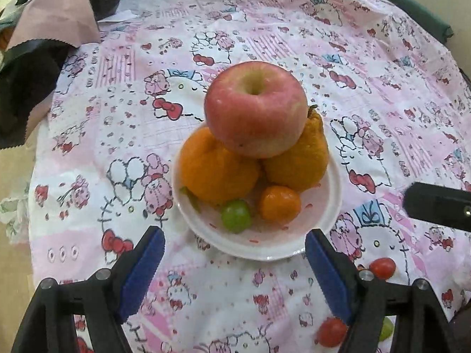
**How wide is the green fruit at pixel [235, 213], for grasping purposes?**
about 0.029 m

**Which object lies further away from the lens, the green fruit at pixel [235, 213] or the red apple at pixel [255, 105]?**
the green fruit

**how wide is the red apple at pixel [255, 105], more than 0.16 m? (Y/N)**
N

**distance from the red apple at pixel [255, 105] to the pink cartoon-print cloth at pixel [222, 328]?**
about 0.199 m

